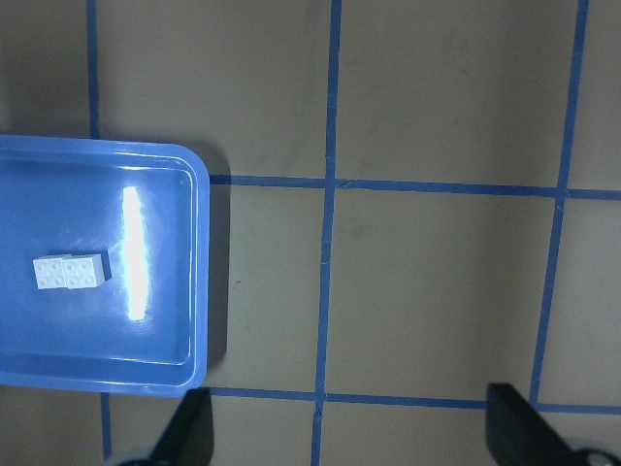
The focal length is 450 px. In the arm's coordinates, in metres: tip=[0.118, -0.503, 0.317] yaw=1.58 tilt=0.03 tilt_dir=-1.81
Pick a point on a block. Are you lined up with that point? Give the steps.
Block: pixel (82, 269)
Spot straight below the gripper: (332, 255)
Offset right in the picture: about -0.262 m
Offset up in the picture: about -0.006 m
Picture right, in the arm's axes = (cos(yaw), sin(yaw)) = (cos(1.58), sin(1.58)) = (-0.009, 1.000)
Picture up, in the arm's axes = (-sin(yaw), cos(yaw)) = (-1.000, -0.009)
Move = offset right * picture right + offset up * picture up = -0.262 * (-0.009, 1.000) + (-0.006) * (-1.000, -0.009) = (0.008, -0.262) m
New position = tip + move = (0.118, -0.503) + (0.008, -0.262) = (0.126, -0.765) m
Distance to move = sqrt(0.008^2 + (-0.262)^2) = 0.262 m
Lined up (within 0.02 m)? 0.262 >= 0.02, so no
